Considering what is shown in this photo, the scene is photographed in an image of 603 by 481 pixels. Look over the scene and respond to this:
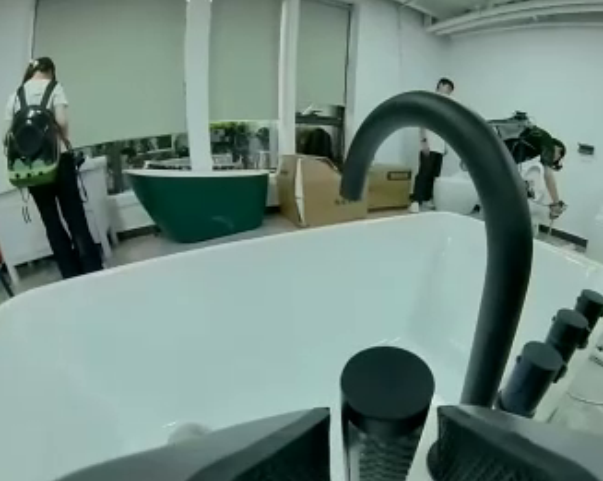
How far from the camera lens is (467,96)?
3.047 m

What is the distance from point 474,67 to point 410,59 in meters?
0.842

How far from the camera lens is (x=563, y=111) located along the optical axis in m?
1.975

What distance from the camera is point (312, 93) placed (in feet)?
10.080

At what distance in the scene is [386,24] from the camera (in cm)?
292.3

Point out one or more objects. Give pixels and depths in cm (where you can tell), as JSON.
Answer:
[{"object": "green tub", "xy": [201, 196], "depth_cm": 227.0}, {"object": "faucet", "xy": [506, 233]}]

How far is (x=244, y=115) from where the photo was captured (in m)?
2.973

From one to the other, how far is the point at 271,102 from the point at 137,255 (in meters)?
2.017

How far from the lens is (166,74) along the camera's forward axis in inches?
100.00

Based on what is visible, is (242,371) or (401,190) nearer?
(242,371)

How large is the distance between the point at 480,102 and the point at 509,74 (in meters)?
0.513

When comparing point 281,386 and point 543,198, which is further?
point 543,198

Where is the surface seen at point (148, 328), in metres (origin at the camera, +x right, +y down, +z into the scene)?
(-0.384, 0.204, 0.661)

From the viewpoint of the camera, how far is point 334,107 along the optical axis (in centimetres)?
322.1

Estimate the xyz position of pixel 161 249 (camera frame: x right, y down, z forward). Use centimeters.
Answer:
(-118.1, 5.8, 236.4)

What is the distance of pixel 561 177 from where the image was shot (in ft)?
6.927

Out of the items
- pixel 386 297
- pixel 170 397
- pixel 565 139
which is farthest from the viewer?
pixel 565 139

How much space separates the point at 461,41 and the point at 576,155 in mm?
2186
